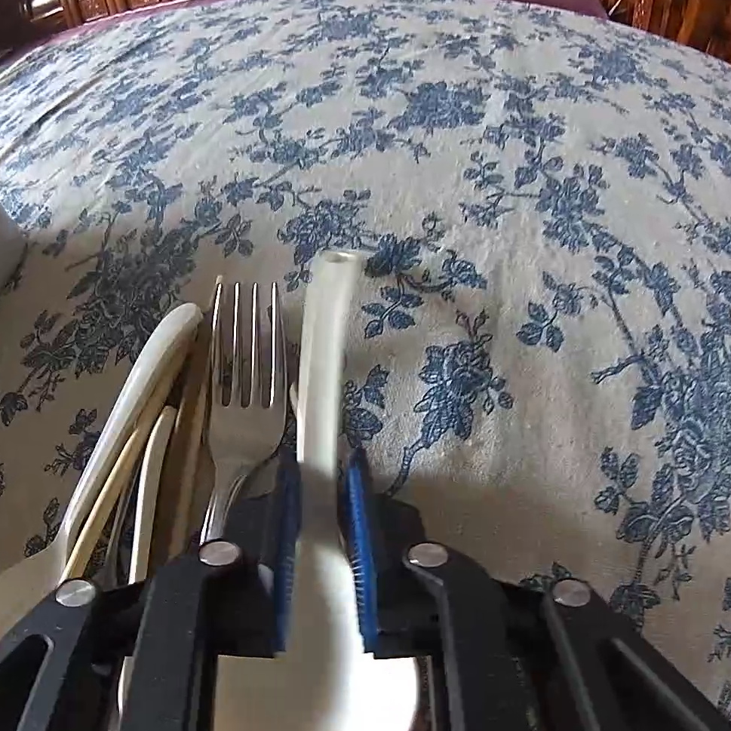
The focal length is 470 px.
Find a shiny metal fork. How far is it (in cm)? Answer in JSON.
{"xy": [247, 422], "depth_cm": 14.3}
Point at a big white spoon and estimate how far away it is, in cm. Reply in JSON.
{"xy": [21, 585], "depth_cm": 11.1}
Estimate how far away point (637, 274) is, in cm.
15.3
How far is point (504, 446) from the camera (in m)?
0.128
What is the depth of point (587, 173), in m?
0.188
